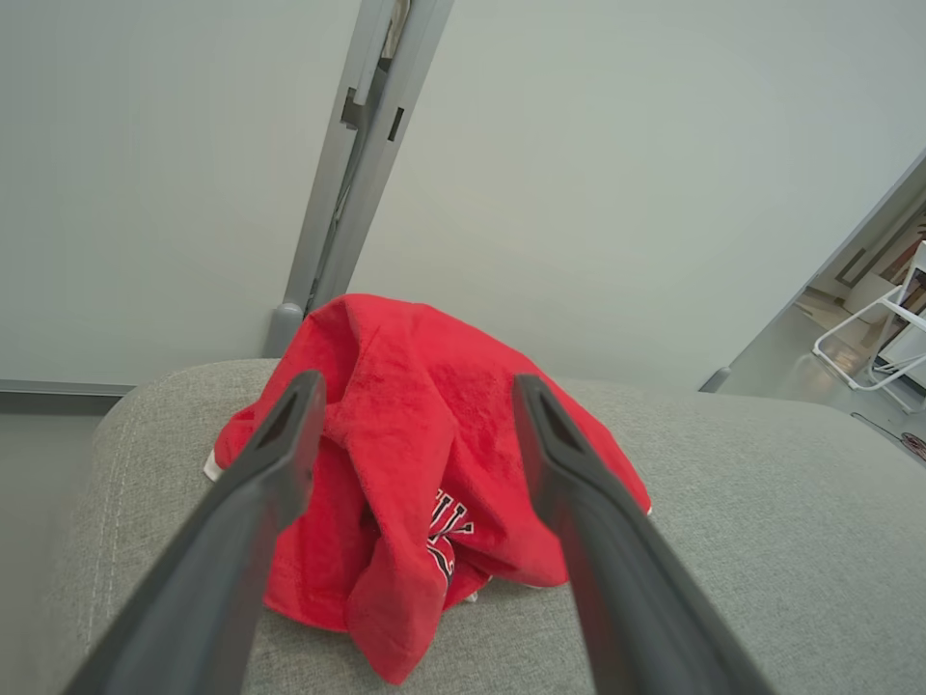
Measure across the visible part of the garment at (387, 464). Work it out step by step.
Physical size ≈ 15.4 cm
Edge pixels: (302, 325), (468, 595)
Size in the image = √((468 − 302)² + (595 − 325)²) = 317 px
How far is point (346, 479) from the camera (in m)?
0.206
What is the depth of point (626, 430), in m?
0.424
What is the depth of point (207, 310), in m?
0.588
